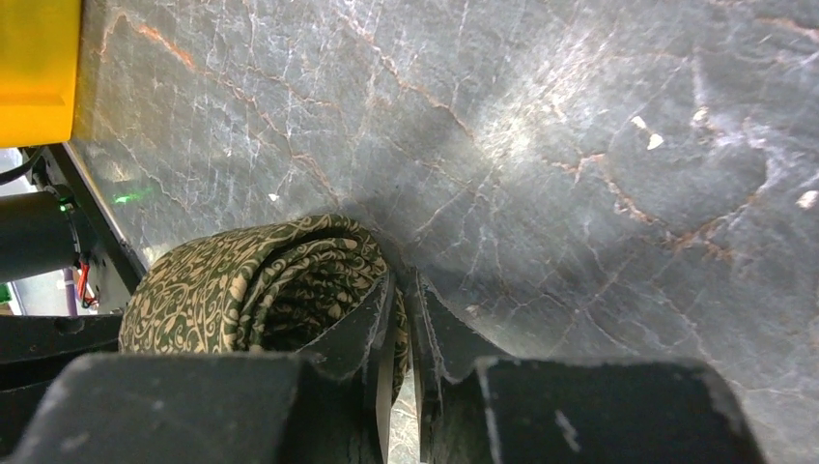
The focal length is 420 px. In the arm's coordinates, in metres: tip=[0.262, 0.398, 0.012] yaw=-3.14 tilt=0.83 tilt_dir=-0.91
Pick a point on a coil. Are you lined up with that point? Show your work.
Coil: pixel (241, 284)
Where the gripper would land if lowered straight down: (412, 274)
Error right in the picture ≈ -0.022 m
Error up in the picture ≈ 0.010 m, ignoring height (the point only appears below the landing spot because of the viewpoint)
Picture right, in the arm's axes = (cos(yaw), sin(yaw)) = (cos(-3.14), sin(-3.14)) = (-1.000, -0.002)
Picture up, in the arm's axes = (-sin(yaw), cos(yaw)) = (0.002, -1.000)
Move = error right · picture right + error up · picture up = -0.022 · (-1.000, -0.002) + 0.010 · (0.002, -1.000) = (0.022, -0.010) m
Target = tip + move = (0.262, 0.398) + (0.022, -0.010) = (0.284, 0.388) m
Distance to move = √(0.022² + (-0.010)²) = 0.024 m
Lined up (within 0.02 m)? 0.024 ≥ 0.02, so no
